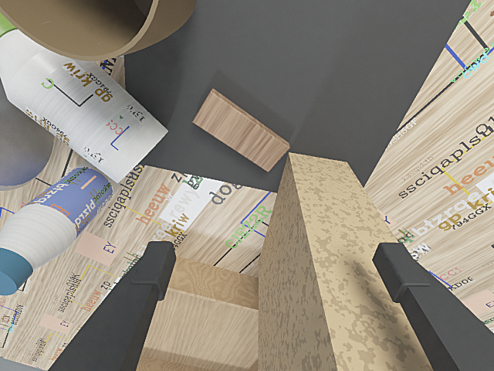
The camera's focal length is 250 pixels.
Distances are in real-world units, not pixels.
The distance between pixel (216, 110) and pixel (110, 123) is 76 mm.
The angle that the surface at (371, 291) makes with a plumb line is 0°.
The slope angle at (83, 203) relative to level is 90°.
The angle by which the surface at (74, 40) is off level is 87°.
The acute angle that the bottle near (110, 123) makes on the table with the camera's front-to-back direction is 46°.
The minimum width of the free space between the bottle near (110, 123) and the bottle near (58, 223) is 26 mm.
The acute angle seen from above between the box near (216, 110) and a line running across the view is 35°.
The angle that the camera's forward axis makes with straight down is 33°.
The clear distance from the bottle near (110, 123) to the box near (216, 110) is 21 mm.
